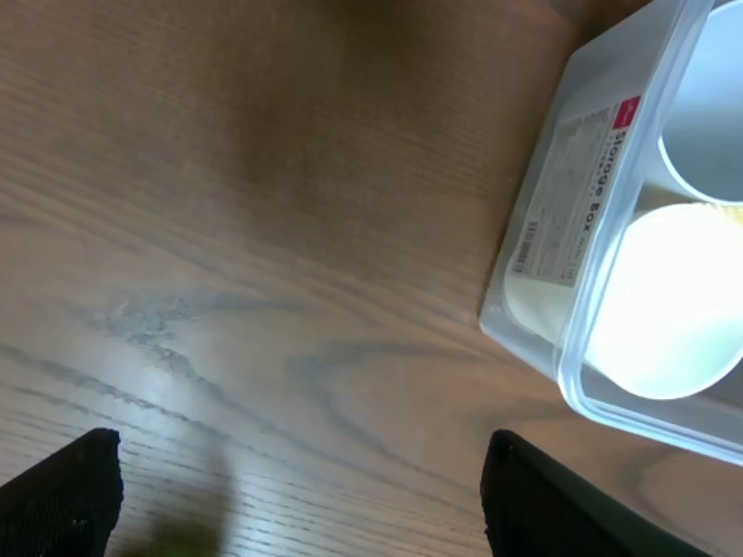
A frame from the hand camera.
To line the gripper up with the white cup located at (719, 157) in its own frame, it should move 18.2 cm to the right and 2.6 cm up.
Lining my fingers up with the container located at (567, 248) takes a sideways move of 10.7 cm to the right.
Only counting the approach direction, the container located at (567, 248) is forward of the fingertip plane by 11.6 cm.
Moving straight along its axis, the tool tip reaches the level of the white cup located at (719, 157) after 14.8 cm.
